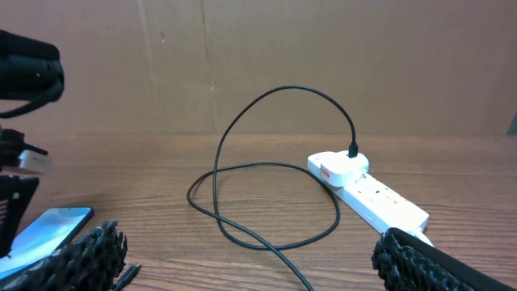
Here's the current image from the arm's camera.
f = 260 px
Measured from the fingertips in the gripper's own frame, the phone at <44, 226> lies 11.7 inches to the left, 7.2 inches down and 8.2 inches forward.
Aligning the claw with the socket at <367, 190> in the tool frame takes 6.2 inches to the right and 5.6 inches down.
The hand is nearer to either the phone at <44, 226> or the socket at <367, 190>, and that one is the socket.
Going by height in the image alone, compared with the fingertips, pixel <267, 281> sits lower.
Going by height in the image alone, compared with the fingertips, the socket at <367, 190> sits higher.
